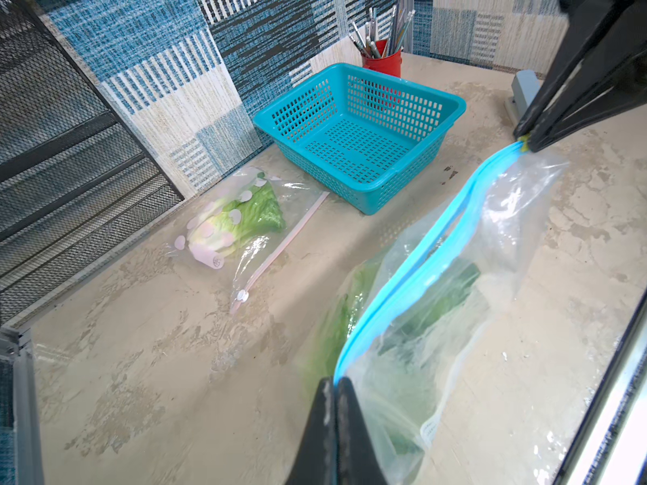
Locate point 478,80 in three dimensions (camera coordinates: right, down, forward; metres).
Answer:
(0.383, -0.374, 0.639)

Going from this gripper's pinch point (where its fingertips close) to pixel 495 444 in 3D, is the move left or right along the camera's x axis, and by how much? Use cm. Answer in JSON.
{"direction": "right", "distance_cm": 17.7}

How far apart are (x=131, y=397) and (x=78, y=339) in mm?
168

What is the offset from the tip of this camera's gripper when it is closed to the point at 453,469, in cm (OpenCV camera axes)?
(13.1, 17.2, 18.5)

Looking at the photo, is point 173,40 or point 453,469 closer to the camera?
point 453,469

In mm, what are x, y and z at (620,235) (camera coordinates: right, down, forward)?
(420, -9, 363)

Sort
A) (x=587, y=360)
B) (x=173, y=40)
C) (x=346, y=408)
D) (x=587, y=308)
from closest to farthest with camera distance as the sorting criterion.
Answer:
1. (x=346, y=408)
2. (x=587, y=360)
3. (x=587, y=308)
4. (x=173, y=40)

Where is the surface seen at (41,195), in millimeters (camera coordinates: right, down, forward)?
(-474, -76, 478)

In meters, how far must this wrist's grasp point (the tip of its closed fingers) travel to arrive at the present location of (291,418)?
0.292

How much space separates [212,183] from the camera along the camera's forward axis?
67.1cm

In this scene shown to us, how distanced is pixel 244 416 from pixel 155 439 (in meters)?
0.120

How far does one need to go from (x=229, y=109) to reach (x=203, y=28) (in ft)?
0.469

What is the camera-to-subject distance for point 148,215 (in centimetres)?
59.6

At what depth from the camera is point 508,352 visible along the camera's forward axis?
0.323 meters

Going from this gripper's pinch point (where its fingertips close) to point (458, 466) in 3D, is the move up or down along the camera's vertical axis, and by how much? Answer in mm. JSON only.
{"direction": "down", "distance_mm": 170}

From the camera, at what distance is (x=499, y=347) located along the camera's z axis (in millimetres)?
328

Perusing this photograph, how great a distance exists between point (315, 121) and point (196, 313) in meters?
0.472

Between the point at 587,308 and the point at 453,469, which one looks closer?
the point at 453,469

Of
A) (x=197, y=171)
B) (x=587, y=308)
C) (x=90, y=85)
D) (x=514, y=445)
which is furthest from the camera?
(x=197, y=171)

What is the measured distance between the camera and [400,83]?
0.514 m

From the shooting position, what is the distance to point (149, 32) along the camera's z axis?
46.8 centimetres

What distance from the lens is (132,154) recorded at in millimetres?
526

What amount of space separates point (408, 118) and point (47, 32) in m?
0.583

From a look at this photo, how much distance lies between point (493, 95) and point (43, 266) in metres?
0.967

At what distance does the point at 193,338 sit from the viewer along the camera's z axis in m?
0.433

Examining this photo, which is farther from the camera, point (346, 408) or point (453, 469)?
point (453, 469)

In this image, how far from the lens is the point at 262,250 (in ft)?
1.623
